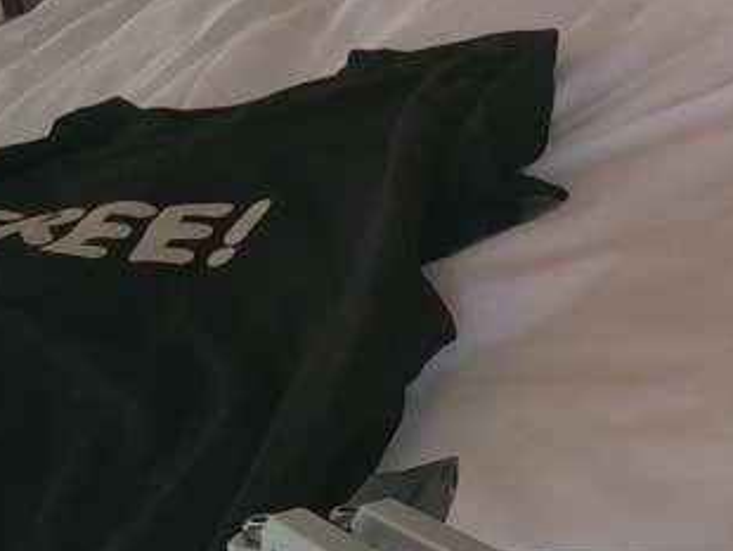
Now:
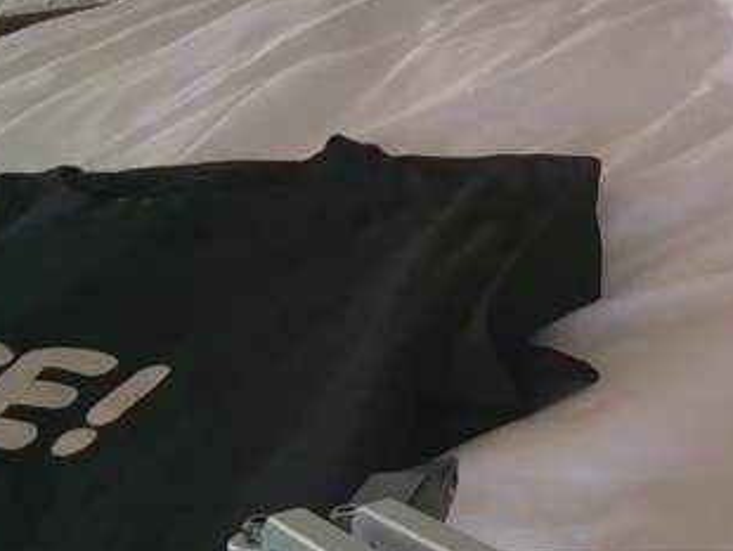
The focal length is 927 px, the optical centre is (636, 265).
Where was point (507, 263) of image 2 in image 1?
[487, 132]
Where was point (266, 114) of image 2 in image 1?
[233, 73]
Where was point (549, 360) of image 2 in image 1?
[538, 187]
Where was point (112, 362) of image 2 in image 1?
[191, 258]
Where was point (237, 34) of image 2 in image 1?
[174, 16]
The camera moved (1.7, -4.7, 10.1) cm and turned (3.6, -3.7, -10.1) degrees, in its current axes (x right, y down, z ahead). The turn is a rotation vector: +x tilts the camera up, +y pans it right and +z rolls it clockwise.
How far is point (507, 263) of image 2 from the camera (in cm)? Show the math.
Match in image 1: (487, 132)
Lens distortion: small
Corrected for the turn = (487, 132) rotated by (-3.6, 3.7, 10.1) degrees = (569, 173)
Parallax in y = 173 − 263 = -90 px
Pixels from centre = 173 − 265 = -92 px
Depth = (focal length × move down − pixels from centre × move ahead) ÷ parallax = (927 × (-4.7) − (-92) × 10.1) ÷ (-90) = (-4356.9 − (-929.2)) ÷ (-90) = -3427.7 ÷ (-90) = 38.1 cm
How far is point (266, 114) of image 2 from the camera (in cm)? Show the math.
Match in image 1: (233, 73)
Lens distortion: small
Corrected for the turn = (233, 73) rotated by (-3.6, 3.7, 10.1) degrees = (340, 77)
Parallax in x = 340 − 266 = 74 px
Pixels from centre = 340 − 636 = -296 px
Depth = (focal length × move right − pixels from centre × move ahead) ÷ parallax = (927 × 1.7 − (-296) × 10.1) ÷ 74 = (1575.9 − (-2989.6)) ÷ 74 = 4565.5 ÷ 74 = 61.7 cm
